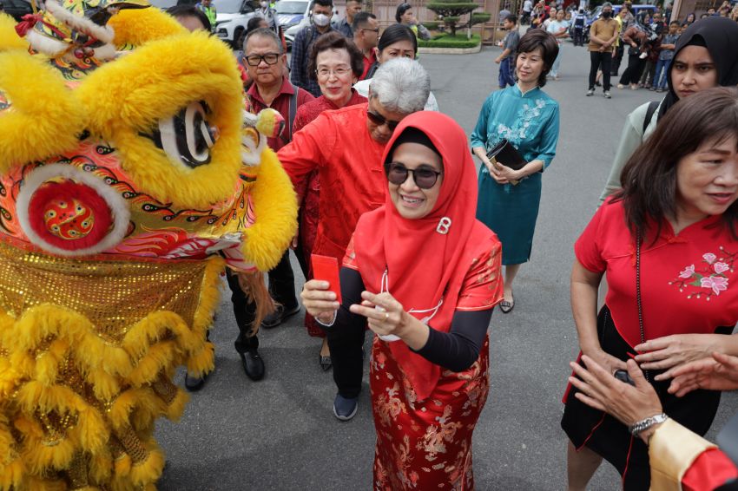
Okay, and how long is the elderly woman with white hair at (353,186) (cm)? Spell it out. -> One hundred thirty-one centimetres
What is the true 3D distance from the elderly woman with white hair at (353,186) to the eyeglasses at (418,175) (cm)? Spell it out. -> Sixty-seven centimetres
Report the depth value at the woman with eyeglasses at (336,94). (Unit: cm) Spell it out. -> Two hundred seventy-four centimetres
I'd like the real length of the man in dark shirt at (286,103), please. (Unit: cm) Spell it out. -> One hundred fifty-five centimetres
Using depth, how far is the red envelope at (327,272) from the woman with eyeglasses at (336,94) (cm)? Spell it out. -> One hundred thirty-four centimetres
